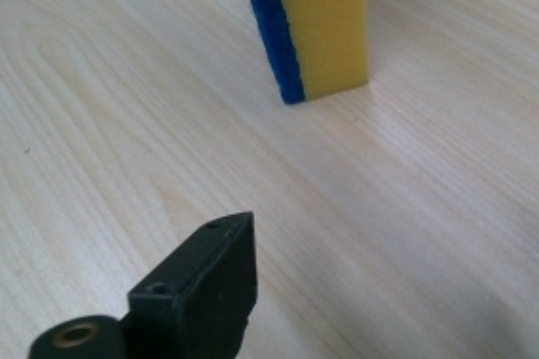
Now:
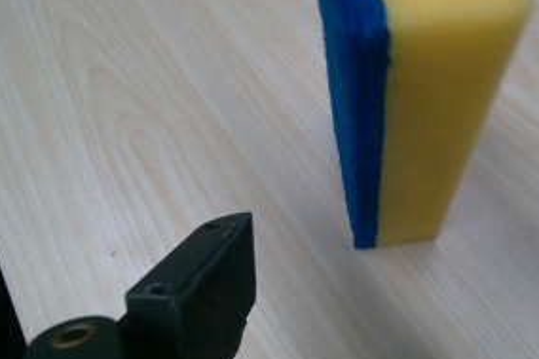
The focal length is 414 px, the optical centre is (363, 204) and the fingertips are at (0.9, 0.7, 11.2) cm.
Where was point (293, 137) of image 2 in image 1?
[211, 20]
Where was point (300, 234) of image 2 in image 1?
[226, 101]
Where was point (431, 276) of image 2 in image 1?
[368, 117]
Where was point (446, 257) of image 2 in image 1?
[381, 98]
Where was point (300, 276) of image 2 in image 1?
[231, 138]
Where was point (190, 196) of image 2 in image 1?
[108, 87]
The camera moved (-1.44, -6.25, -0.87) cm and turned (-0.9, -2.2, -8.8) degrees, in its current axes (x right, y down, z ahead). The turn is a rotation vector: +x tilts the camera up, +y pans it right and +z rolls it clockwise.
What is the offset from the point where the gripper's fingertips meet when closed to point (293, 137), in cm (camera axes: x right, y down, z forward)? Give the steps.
In image 1: (211, 20)
Lens distortion: small
Corrected for the turn = (211, 20) rotated by (0.9, 2.2, 8.8) degrees = (258, -5)
Disparity in y = -5 - 137 = -142 px
Pixels from centre = -5 - 204 = -209 px
Depth = (focal length * move down - pixels from centre * move ahead) / disparity = (414 * (-6.25) - (-209) * (-0.87)) / (-142) = (-2587.5 - 181.83) / (-142) = -2769.33 / (-142) = 19.5 cm
Right of the camera = (x - centre x) * depth / focal length = (293 - 363) * 19.5 / 414 = -3.3 cm
Down from the camera = (y - centre y) * depth / focal length = (137 - 204) * 19.5 / 414 = -3.2 cm
From the fingertips = (right, down, depth) - fingertips = (-3.3, -3.2, 19.5) - (0.9, 0.7, 11.2) = (-4.2, -3.9, 8.3) cm
Between the fingers? no
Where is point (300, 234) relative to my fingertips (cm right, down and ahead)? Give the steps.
In image 1: (226, 101)
Lens distortion: small
Corrected for the turn = (226, 101) rotated by (0.9, 2.2, 8.8) degrees = (260, 77)
Disparity in y = 77 - 234 = -157 px
Pixels from centre = 77 - 204 = -127 px
Depth = (focal length * move down - pixels from centre * move ahead) / disparity = (414 * (-6.25) - (-127) * (-0.87)) / (-157) = (-2587.5 - 110.49) / (-157) = -2697.99 / (-157) = 17.2 cm
Right of the camera = (x - centre x) * depth / focal length = (300 - 363) * 17.2 / 414 = -2.6 cm
Down from the camera = (y - centre y) * depth / focal length = (234 - 204) * 17.2 / 414 = 1.2 cm
From the fingertips = (right, down, depth) - fingertips = (-2.6, 1.2, 17.2) - (0.9, 0.7, 11.2) = (-3.5, 0.5, 6.0) cm
Between the fingers? no
